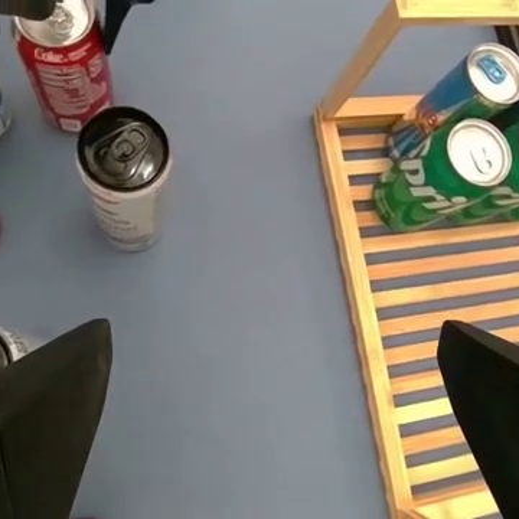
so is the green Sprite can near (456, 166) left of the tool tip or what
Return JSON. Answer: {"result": false}
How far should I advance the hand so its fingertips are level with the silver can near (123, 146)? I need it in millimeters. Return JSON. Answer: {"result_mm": 187}
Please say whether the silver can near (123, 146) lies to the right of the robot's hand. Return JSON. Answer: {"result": false}
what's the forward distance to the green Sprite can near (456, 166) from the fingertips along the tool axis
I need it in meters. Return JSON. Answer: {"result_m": 0.253}
